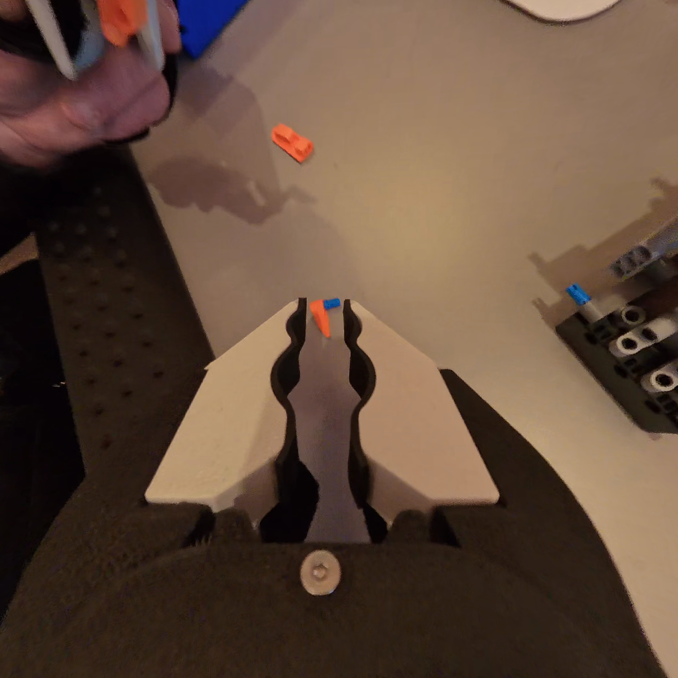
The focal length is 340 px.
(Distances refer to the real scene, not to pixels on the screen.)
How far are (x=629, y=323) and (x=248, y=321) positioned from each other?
7.37 inches

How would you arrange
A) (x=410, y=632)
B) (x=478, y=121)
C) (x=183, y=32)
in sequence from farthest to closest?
1. (x=183, y=32)
2. (x=478, y=121)
3. (x=410, y=632)

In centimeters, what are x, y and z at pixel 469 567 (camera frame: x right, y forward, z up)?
(1.9, 5.1, -3.3)

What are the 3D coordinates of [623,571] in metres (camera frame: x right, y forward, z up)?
(0.116, 0.147, -0.095)

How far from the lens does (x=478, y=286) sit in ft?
0.611

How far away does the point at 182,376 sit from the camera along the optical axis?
0.197 m

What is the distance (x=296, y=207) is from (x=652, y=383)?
0.201 metres

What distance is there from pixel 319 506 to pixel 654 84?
28.3 centimetres

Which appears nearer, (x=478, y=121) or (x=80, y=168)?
(x=478, y=121)

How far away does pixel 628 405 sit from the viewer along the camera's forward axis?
0.501ft

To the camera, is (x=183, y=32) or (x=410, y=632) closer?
(x=410, y=632)

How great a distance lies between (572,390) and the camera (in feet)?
0.543

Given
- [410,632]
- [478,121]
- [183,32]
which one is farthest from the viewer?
[183,32]

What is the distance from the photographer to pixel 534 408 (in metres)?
0.168

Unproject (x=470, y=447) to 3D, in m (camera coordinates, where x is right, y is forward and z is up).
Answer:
(0.028, 0.075, -0.023)

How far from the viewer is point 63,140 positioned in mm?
190

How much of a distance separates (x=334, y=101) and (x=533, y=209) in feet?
0.499

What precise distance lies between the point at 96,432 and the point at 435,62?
12.40 inches

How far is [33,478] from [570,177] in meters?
0.364

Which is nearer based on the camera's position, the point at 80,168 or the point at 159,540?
the point at 159,540

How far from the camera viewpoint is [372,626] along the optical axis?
0.045 m

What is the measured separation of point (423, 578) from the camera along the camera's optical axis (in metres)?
0.050

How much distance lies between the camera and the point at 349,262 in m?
0.208
